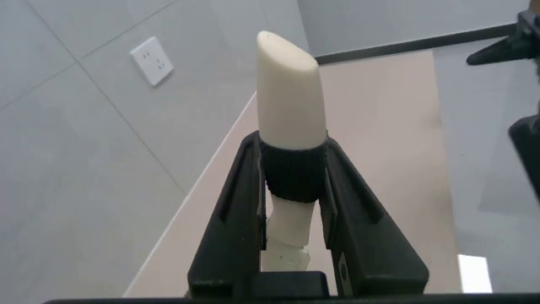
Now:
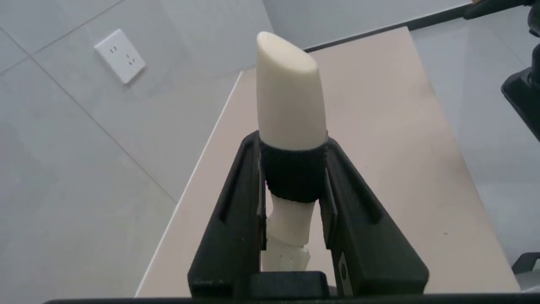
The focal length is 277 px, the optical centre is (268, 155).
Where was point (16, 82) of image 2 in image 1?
[64, 82]
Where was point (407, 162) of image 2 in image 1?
[398, 190]
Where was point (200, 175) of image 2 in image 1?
[211, 171]
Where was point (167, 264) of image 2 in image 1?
[170, 248]
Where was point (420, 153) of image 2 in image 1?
[413, 183]
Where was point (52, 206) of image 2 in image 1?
[80, 187]
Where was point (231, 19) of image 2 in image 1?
[263, 24]
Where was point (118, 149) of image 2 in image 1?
[140, 143]
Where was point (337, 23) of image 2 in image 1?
[375, 30]
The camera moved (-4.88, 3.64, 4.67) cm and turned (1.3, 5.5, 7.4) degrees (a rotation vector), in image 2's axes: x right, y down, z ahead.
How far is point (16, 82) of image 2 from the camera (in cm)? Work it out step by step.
Same point in image 1: (64, 82)
Lens distortion: small
With the camera's turn undone = (64, 82) rotated by (-1.3, -5.5, -7.4) degrees = (13, 114)
Parallax in y = 114 - 82 = 32 px
Pixels from centre = 114 - 155 = -41 px
Depth = (focal length * move down - pixels from centre * move ahead) / parallax = (277 * 3.64 - (-41) * 4.67) / 32 = (1008.28 - (-191.47)) / 32 = 1199.75 / 32 = 37.5 cm
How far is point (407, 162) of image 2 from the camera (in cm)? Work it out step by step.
Same point in image 1: (398, 190)
Lens distortion: small
With the camera's turn undone = (398, 190) rotated by (-1.3, -5.5, -7.4) degrees = (371, 180)
Parallax in x = 371 - 407 = -36 px
Pixels from centre = 371 - 268 = 103 px
Depth = (focal length * move right - pixels from centre * move ahead) / parallax = (277 * (-4.88) - 103 * 4.67) / (-36) = (-1351.76 - 481.01) / (-36) = -1832.77 / (-36) = 50.9 cm
